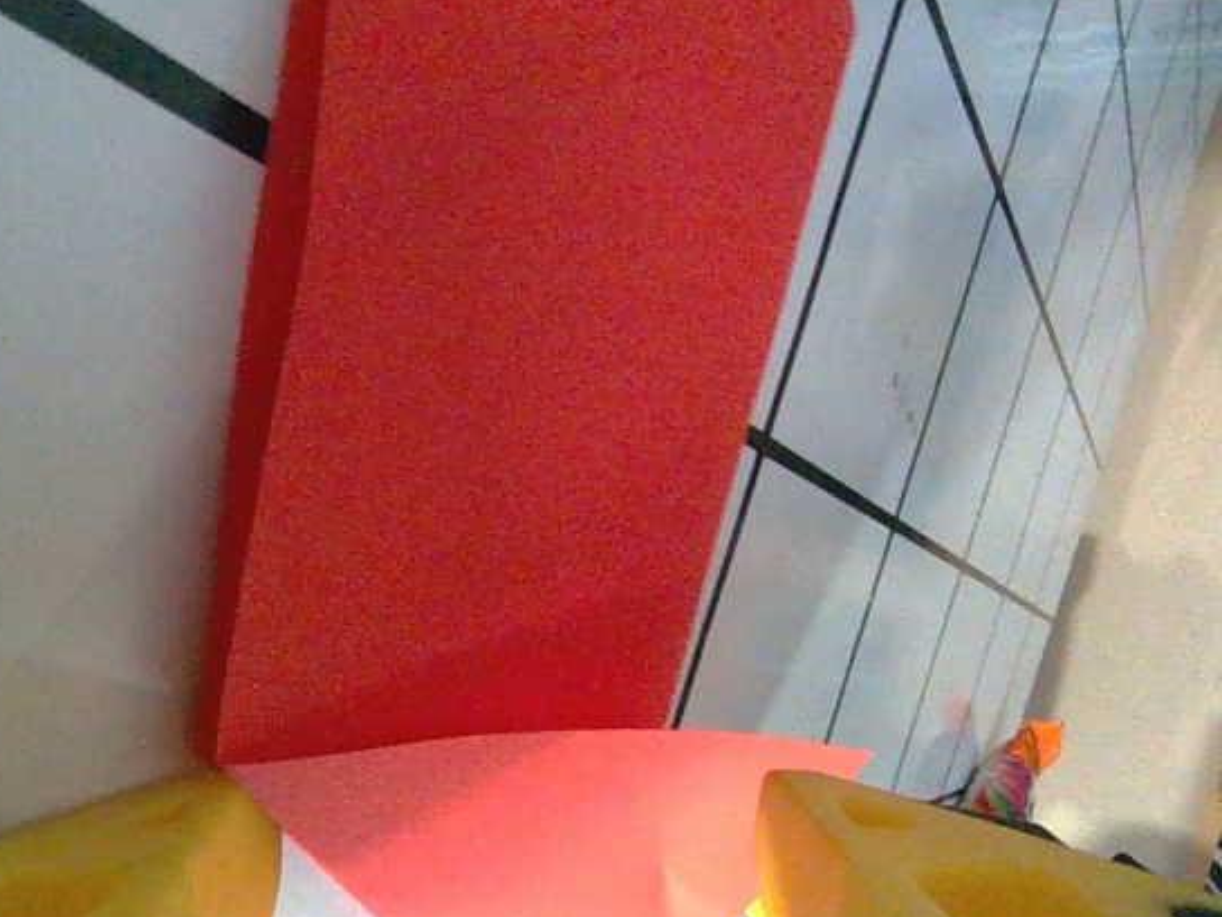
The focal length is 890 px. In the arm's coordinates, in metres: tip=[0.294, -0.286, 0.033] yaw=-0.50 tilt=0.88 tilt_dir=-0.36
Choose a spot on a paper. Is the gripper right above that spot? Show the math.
Paper: pixel (471, 862)
Spot straight below the gripper: (391, 738)
Gap right in the image ≈ 0.006 m
Gap up in the image ≈ -0.019 m
Image right, in the arm's axes = (cos(yaw), sin(yaw)) = (cos(-0.50), sin(-0.50)) = (0.878, -0.479)
Image up, in the arm's axes = (-sin(yaw), cos(yaw)) = (0.479, 0.878)
Move = gap right × image right + gap up × image up = 0.006 × (0.878, -0.479) + (-0.019) × (0.479, 0.878) = (-0.004, -0.020) m
New position = tip + move = (0.294, -0.286) + (-0.004, -0.020) = (0.290, -0.306) m
Length of the move = √((-0.004)² + (-0.020)²) = 0.02040 m
Lined up (within 0.02 m)? 0.02040 ≥ 0.02, so no
